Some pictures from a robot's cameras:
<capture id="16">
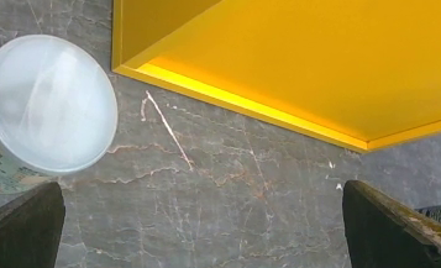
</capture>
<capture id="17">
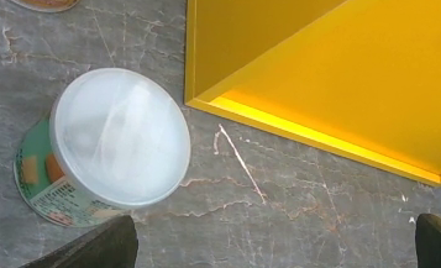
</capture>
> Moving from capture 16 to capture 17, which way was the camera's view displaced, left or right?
left
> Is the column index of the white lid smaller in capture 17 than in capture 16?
no
